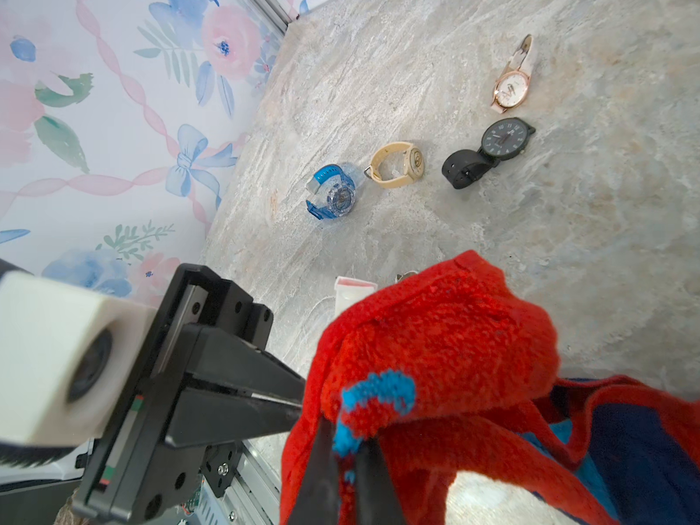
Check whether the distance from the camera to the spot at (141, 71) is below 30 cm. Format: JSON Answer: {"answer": false}
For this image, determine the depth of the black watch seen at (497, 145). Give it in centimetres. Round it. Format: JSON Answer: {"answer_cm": 28}
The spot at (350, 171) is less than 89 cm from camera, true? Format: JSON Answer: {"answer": true}
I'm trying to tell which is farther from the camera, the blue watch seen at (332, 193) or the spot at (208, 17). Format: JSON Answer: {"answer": "spot at (208, 17)"}
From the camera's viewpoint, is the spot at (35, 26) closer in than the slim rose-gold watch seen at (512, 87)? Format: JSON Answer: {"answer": false}
